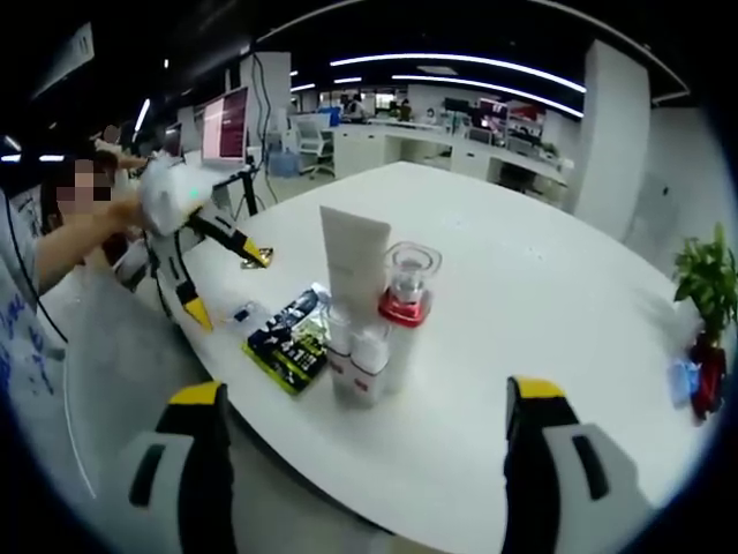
> Am I right that the spot at (573, 293) is closer to the camera than the red-collared pump bottle at (404, 304), or not? Answer yes or no.
No
> Which is farther away in this picture, the spot at (439, 453) or the spot at (428, 107)?
spot at (428, 107)
> The spot at (486, 199) and the spot at (450, 129): which of them is farther from the lens?
spot at (450, 129)
